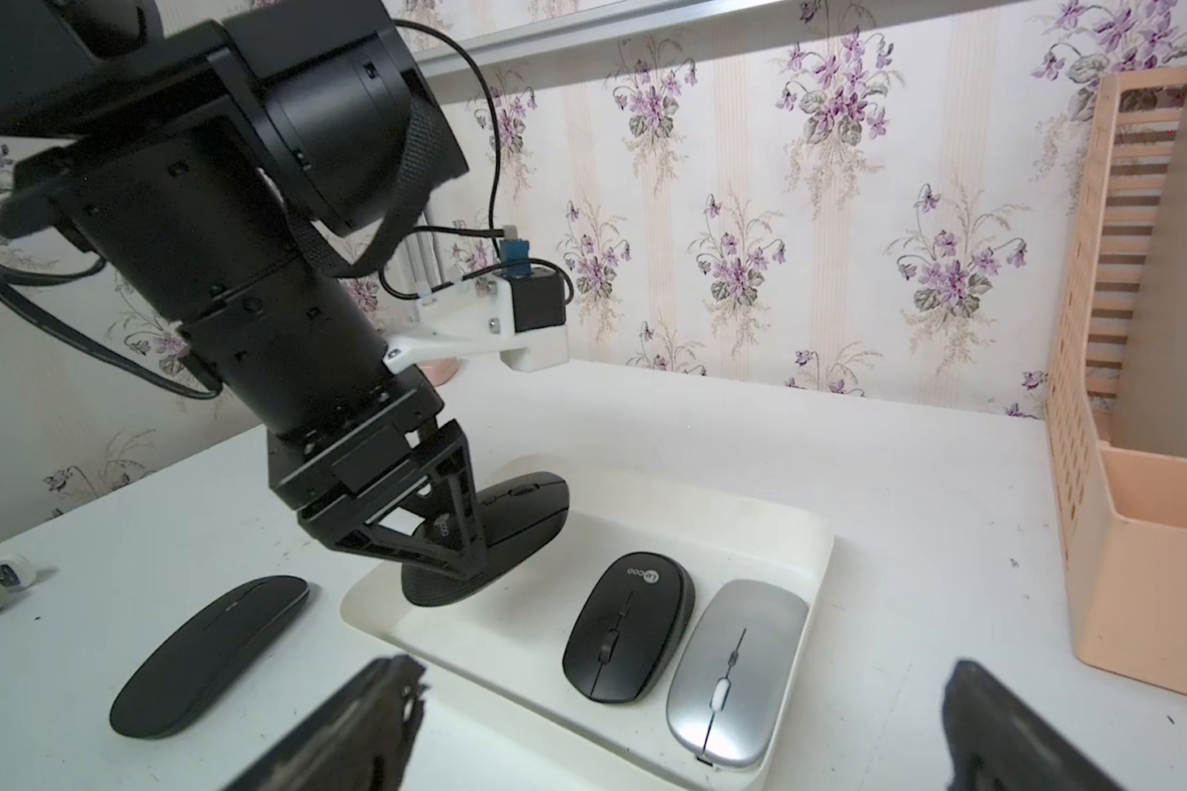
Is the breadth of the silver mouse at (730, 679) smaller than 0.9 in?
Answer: No.
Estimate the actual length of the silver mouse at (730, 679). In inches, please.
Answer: ~4.1 in.
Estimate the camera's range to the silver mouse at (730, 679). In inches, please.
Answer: ~11.2 in.
